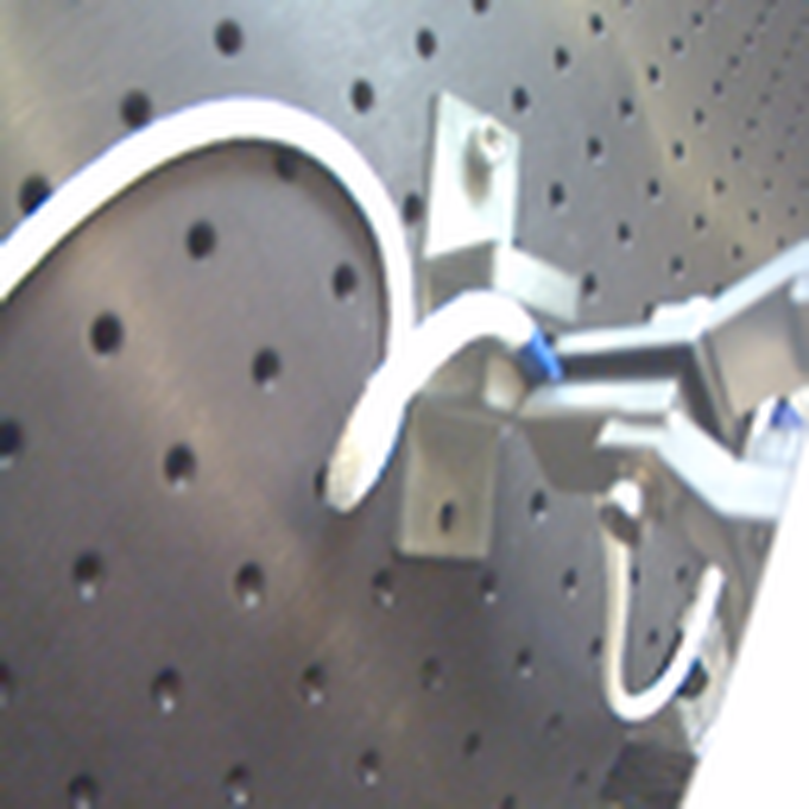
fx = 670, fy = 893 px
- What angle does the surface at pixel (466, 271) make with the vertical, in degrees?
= 8
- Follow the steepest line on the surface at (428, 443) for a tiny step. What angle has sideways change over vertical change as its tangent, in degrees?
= 89
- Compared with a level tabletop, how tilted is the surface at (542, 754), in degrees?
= 0
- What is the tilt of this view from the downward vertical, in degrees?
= 36
